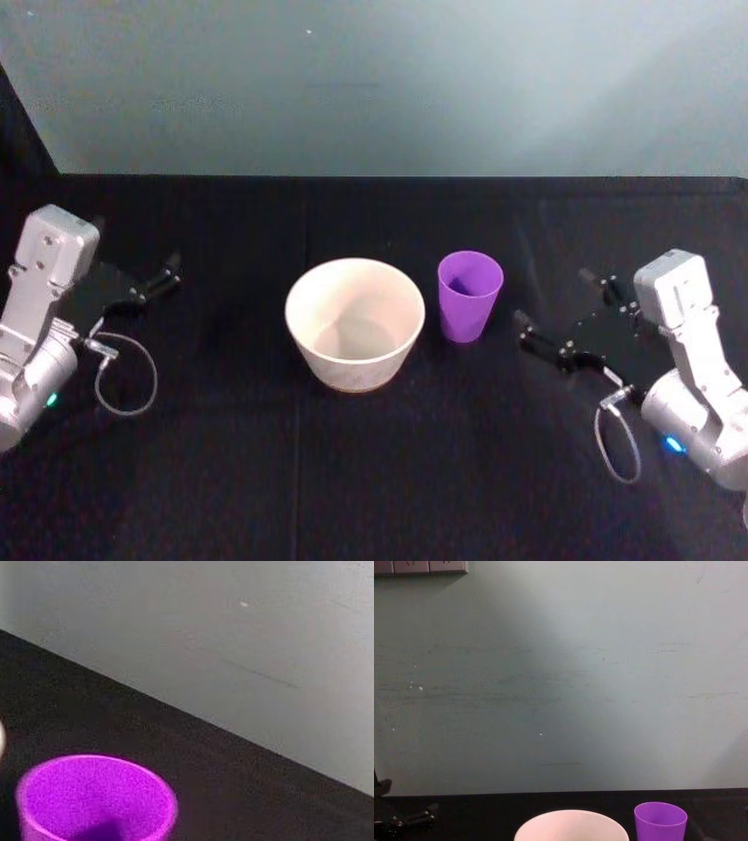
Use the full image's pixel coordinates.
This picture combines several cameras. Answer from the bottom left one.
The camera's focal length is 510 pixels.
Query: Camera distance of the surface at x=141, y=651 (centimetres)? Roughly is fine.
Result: Somewhere near 85 cm.
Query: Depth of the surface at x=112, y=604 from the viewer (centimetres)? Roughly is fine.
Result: I'd estimate 85 cm.
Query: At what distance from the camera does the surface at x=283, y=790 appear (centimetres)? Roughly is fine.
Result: 40 cm or so.
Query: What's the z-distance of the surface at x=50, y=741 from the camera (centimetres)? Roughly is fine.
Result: It's 40 cm away.
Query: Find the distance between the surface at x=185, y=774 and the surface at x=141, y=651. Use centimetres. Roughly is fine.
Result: Around 48 cm.
